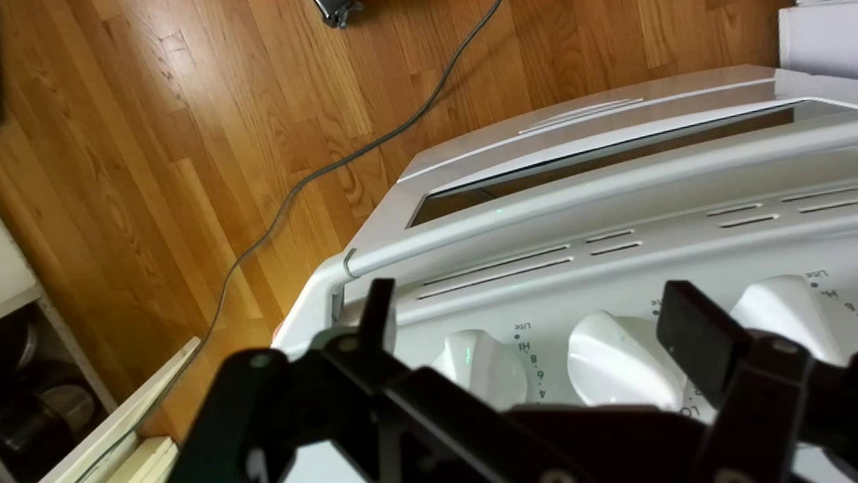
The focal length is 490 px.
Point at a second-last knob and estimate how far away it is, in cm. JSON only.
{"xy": [623, 363], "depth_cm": 21.0}
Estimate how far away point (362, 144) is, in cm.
112.4
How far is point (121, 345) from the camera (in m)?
1.47
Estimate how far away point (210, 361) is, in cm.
142.8
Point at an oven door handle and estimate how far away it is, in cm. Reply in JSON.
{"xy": [603, 195], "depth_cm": 29.2}
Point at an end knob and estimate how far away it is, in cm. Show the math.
Position in the image: (486, 365)
Opposite edges: (445, 339), (527, 394)
Size in pixels = sqrt((527 - 445)^2 + (394 - 339)^2) = 99 px
Physical size ≈ 4.7 cm
Distance from the camera = focal length * physical size / size in pixels = 490 * 4.7 / 99 = 23.3 cm
